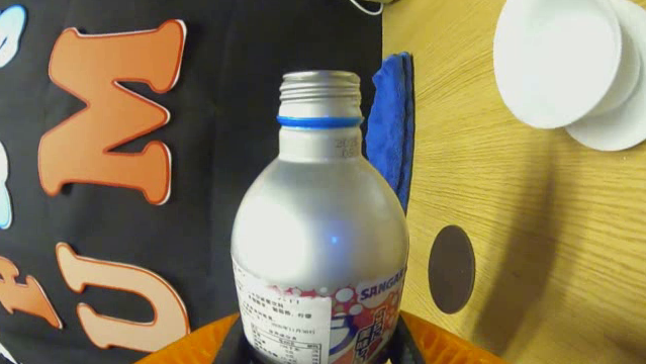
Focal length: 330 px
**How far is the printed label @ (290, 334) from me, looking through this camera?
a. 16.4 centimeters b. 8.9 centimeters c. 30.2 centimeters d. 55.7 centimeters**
b

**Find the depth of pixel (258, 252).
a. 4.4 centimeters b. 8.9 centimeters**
b

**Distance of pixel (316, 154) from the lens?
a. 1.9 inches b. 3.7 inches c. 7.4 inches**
b

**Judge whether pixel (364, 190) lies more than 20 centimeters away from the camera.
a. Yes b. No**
b

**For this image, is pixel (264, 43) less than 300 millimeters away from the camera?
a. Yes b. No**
b

